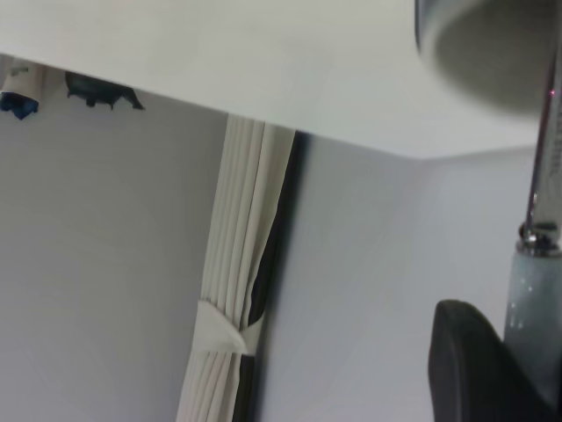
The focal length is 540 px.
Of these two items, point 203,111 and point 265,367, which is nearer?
point 265,367

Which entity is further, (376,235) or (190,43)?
(376,235)

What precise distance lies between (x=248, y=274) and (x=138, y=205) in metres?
0.383

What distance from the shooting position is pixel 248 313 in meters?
1.221

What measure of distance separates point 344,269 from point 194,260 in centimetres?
61.5

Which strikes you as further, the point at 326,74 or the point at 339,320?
the point at 339,320

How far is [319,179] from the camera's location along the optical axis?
3.604ft

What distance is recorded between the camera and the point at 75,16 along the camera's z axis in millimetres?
406

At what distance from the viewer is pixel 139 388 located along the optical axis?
134.8 cm

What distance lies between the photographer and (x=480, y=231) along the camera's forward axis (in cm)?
59.9

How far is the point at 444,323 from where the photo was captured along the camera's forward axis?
11.8 centimetres

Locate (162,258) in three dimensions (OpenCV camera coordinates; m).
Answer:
(-0.323, 0.107, 1.392)

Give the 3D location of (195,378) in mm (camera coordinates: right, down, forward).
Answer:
(-213, 376, 1260)

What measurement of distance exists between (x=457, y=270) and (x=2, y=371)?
3.644 ft

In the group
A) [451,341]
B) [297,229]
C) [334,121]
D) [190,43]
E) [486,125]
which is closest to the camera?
[451,341]

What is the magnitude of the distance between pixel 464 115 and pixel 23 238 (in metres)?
1.156

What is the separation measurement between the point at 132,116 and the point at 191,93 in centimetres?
90.3

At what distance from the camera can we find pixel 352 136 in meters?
0.636

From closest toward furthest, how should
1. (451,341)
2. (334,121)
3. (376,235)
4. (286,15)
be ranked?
(451,341) < (286,15) < (334,121) < (376,235)

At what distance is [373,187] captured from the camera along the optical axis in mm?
860

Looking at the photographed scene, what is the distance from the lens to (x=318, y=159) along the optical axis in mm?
1122

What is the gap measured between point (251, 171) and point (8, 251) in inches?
24.13

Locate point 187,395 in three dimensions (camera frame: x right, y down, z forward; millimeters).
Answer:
(-233, 416, 1266)
